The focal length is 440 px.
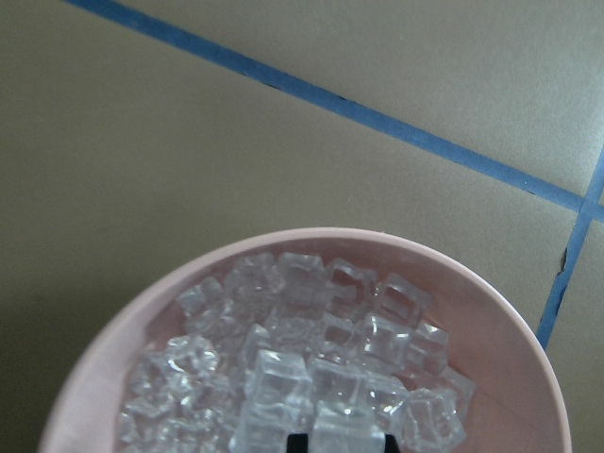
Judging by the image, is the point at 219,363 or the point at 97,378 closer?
the point at 97,378

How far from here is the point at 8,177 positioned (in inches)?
8.88

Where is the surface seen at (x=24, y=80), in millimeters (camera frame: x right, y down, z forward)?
(-144, -74, 224)

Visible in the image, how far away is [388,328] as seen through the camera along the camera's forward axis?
0.671 feet

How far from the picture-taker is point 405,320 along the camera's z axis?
0.681 feet

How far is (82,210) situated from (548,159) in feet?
0.901

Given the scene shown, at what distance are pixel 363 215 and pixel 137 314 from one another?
146 mm

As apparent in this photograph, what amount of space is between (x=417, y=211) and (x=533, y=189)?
0.077 m

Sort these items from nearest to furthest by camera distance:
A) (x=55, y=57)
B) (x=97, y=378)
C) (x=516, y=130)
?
(x=97, y=378), (x=55, y=57), (x=516, y=130)

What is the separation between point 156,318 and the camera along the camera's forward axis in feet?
0.620

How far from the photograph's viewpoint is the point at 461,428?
204 mm

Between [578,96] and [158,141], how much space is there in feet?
0.839

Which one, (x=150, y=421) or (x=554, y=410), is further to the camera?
(x=150, y=421)

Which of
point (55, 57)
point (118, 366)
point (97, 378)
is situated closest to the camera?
point (97, 378)

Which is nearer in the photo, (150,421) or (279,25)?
(150,421)

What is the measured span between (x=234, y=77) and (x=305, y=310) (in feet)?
0.433

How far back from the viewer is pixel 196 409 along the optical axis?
0.198 m

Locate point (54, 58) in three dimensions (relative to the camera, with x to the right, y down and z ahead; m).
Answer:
(-0.129, -0.086, 0.225)

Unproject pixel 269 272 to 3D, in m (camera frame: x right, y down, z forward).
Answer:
(-0.015, 0.021, 0.195)

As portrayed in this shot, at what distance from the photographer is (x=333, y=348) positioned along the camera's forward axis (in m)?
0.201

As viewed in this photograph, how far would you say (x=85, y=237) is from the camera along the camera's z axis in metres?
0.233

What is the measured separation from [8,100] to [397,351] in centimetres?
23.2

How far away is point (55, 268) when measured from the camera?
23.1 cm
